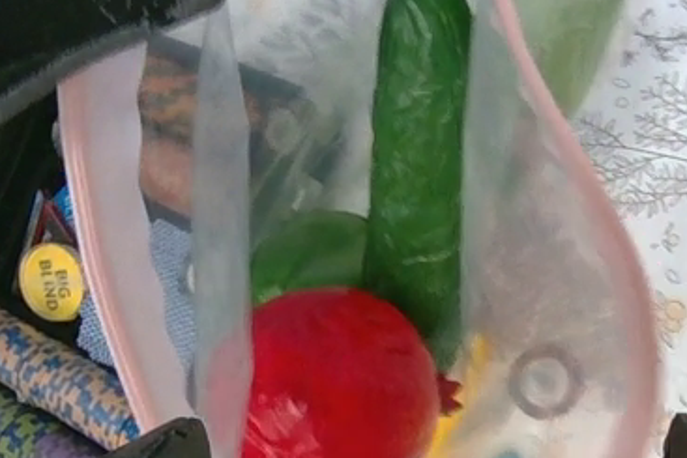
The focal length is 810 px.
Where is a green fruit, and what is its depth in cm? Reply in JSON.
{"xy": [423, 43], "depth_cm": 22.5}
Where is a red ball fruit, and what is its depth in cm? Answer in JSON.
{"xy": [341, 414], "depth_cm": 23.9}
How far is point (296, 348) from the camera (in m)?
0.243
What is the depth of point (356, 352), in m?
0.246
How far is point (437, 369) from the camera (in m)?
0.274
